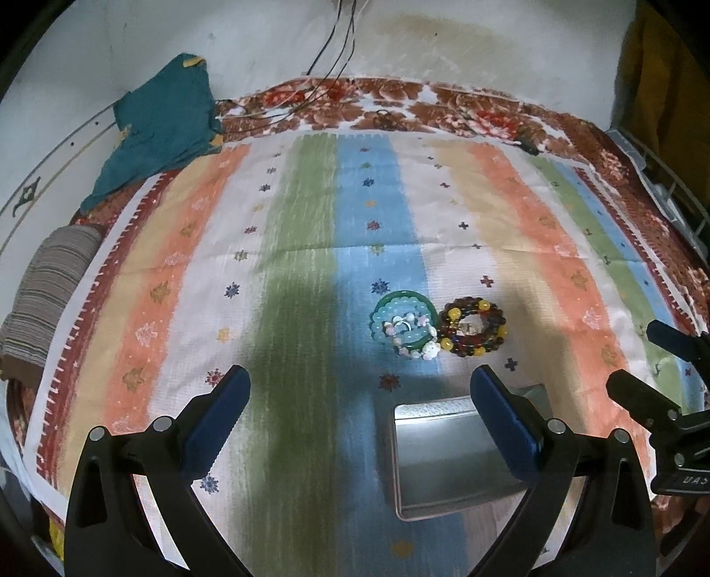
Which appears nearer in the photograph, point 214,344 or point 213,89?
point 214,344

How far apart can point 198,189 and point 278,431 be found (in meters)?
0.495

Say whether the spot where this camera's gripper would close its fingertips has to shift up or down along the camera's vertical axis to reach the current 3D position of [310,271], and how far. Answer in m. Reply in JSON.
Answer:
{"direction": "up", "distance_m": 0.062}

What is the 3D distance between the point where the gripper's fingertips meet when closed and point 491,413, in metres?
0.067

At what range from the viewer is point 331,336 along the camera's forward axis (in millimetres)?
294

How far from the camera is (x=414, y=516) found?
14.2cm

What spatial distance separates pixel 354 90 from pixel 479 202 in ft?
2.016

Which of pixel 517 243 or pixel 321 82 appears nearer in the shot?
pixel 517 243

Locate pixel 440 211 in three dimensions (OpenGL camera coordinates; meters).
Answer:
(0.132, 0.134, -0.419)

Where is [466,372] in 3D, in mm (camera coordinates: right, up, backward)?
(115, -85, -271)

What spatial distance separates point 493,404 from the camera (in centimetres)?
8.6

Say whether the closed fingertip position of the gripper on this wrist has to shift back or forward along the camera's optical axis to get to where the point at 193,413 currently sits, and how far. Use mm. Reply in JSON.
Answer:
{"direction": "back", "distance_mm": 59}

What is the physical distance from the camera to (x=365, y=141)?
1.842 feet

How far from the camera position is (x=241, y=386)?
0.101m

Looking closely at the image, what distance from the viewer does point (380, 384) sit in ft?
0.873

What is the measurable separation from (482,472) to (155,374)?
37.8 cm

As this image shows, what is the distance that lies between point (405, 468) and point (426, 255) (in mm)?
263

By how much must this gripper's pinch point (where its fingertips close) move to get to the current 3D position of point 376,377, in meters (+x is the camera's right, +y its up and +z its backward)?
(0.017, -0.052, -0.139)

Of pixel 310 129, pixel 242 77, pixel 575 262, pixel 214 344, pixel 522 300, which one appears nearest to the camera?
pixel 214 344

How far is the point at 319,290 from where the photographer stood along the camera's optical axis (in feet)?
1.081

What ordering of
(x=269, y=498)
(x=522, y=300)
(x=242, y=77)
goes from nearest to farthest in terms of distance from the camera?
(x=269, y=498), (x=522, y=300), (x=242, y=77)

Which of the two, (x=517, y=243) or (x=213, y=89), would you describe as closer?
(x=517, y=243)

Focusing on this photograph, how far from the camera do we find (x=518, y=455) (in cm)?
6.3

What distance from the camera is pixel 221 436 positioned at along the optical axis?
77 millimetres

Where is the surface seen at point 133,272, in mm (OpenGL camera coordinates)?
(-386, 35, -345)

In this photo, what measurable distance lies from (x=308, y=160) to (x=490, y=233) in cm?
38.1

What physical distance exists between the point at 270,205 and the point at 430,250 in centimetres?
27.1
